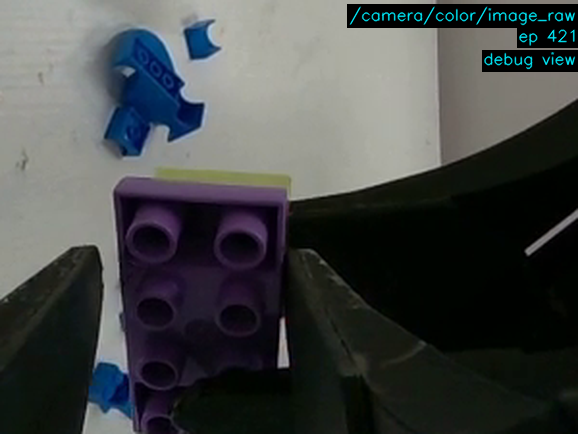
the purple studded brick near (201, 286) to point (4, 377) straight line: 7 centimetres
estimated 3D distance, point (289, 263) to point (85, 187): 19 centimetres
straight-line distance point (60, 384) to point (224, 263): 4 centimetres
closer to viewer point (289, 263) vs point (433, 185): point (289, 263)
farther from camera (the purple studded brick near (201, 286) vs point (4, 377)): the purple studded brick near (201, 286)
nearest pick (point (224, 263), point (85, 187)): point (224, 263)
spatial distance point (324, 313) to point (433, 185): 9 centimetres
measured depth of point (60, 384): 11 centimetres
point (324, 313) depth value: 11 centimetres
